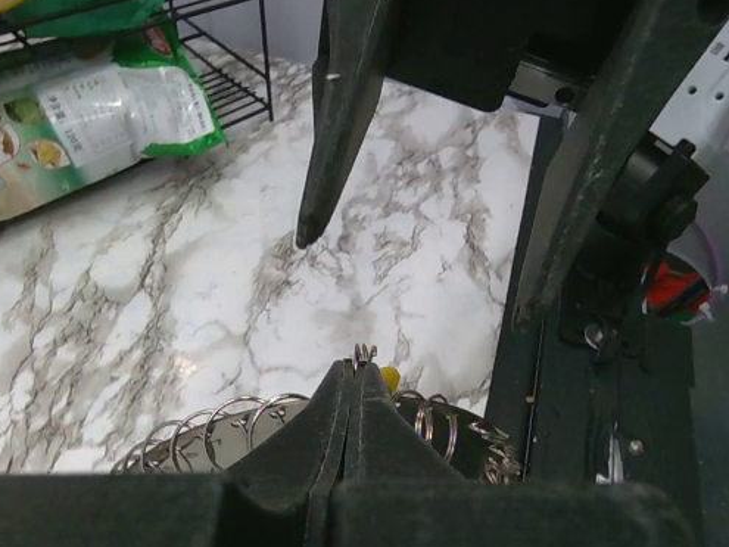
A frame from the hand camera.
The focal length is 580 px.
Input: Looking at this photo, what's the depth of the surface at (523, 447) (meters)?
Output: 0.418
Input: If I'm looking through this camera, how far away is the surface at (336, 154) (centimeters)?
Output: 13.5
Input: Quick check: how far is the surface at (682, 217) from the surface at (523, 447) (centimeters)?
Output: 21.1
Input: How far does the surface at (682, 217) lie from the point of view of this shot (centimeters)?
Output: 42.9
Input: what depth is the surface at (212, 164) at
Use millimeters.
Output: 611
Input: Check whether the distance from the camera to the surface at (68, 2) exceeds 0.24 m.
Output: Yes.
